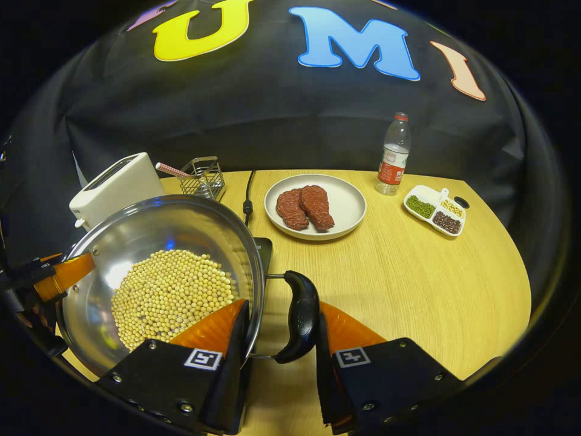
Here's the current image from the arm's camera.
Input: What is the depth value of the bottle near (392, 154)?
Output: about 37.4cm
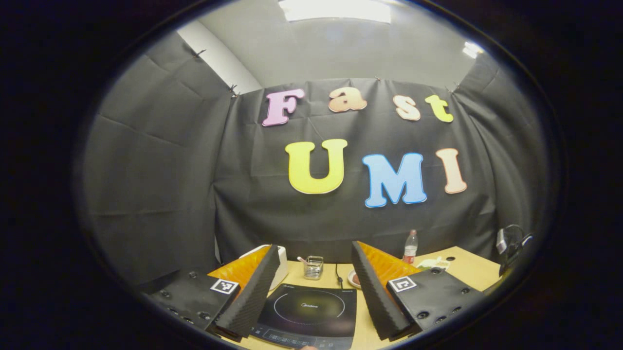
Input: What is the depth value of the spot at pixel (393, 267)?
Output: about 8.5cm
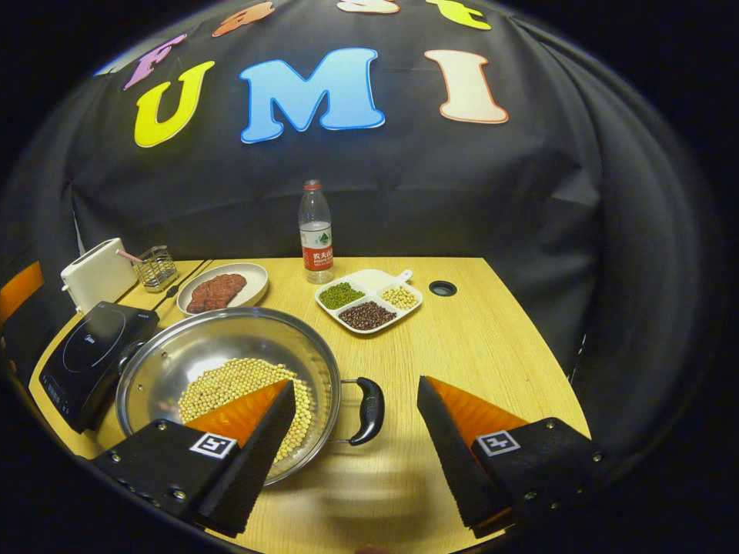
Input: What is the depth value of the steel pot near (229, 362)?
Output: about 27.6cm
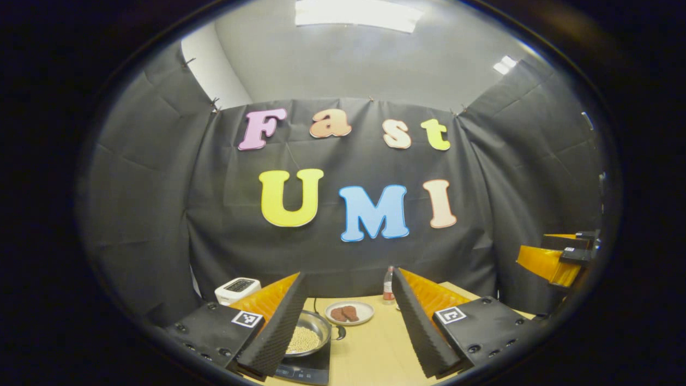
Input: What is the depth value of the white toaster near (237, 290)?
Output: about 49.4cm
